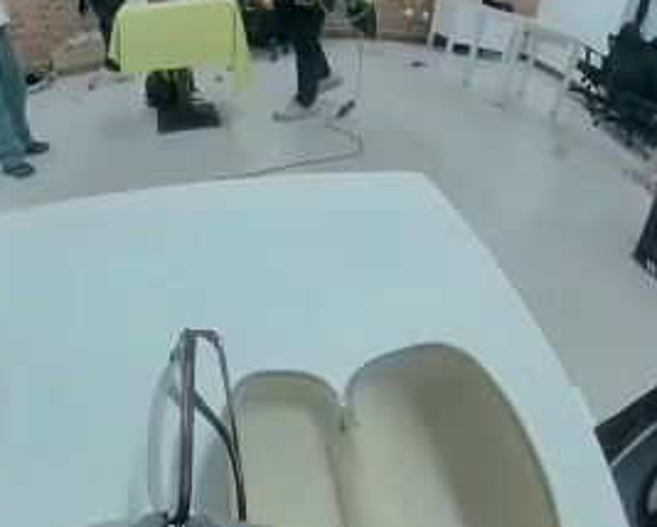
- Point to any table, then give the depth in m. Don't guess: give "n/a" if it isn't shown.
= x=45, y=313, 0.222 meters
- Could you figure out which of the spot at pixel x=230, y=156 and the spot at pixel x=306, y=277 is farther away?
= spot at pixel x=230, y=156
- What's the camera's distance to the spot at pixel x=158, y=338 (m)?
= 0.228
